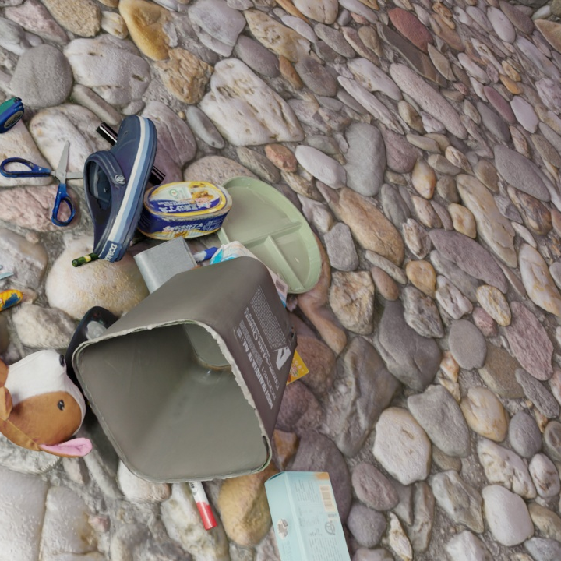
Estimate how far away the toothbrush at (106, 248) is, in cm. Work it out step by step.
Edges: (71, 261), (149, 240)
True size across the view ≈ 11.6 cm
Apparent size = sqrt((149 - 71)^2 + (261 - 240)^2) = 81 px
Focal length ≈ 710 px
Distance = focal length * true size / apparent size = 710 * 11.6 / 81 = 101.7 cm
